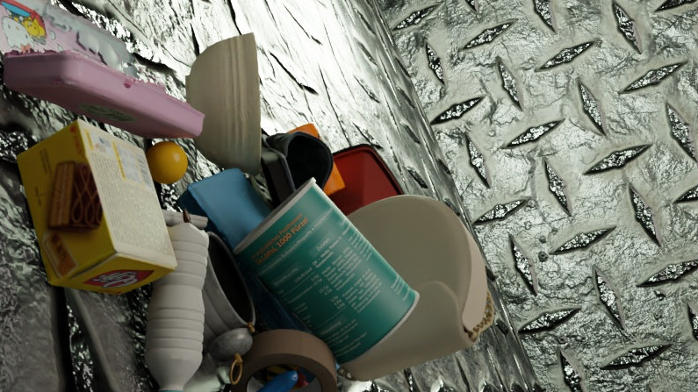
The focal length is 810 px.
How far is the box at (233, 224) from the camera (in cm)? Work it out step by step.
Edge pixels: (205, 178), (309, 330)
Actual size: about 19.2 cm
Size in the image = sqrt((309 - 205)^2 + (330 - 178)^2) = 184 px
Distance = focal length * actual size / size in the image = 810 * 19.2 / 184 = 84.5 cm
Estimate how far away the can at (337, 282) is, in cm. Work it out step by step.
Edge pixels: (269, 213), (385, 337)
Actual size: about 15.5 cm
Size in the image = sqrt((385 - 269)^2 + (337 - 213)^2) = 170 px
Distance = focal length * actual size / size in the image = 810 * 15.5 / 170 = 73.9 cm
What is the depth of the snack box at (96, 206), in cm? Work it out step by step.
Edge pixels: (70, 123), (118, 294)
Actual size: about 13.0 cm
Size in the image = sqrt((118 - 70)^2 + (294 - 123)^2) = 178 px
Distance = focal length * actual size / size in the image = 810 * 13.0 / 178 = 59.2 cm
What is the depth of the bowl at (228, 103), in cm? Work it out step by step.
Edge pixels: (243, 34), (249, 174)
Actual size: about 15.0 cm
Size in the image = sqrt((249 - 243)^2 + (174 - 34)^2) = 140 px
Distance = focal length * actual size / size in the image = 810 * 15.0 / 140 = 86.8 cm
